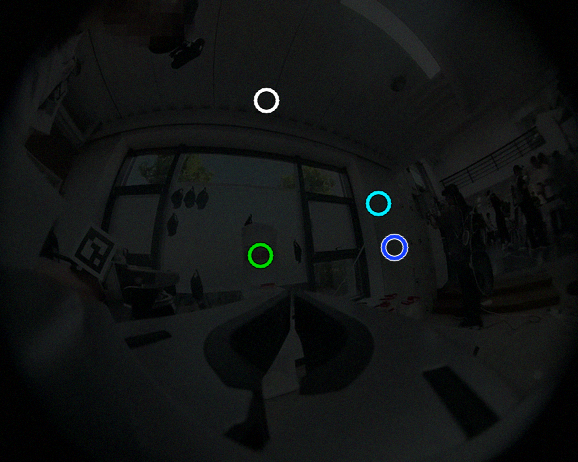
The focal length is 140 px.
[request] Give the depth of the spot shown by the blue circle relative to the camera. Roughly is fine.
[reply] 1.5 m
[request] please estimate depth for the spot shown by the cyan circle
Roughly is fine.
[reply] 1.7 m
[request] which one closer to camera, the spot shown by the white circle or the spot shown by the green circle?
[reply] the spot shown by the green circle
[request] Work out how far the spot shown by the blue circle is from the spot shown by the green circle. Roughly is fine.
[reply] 1.6 m
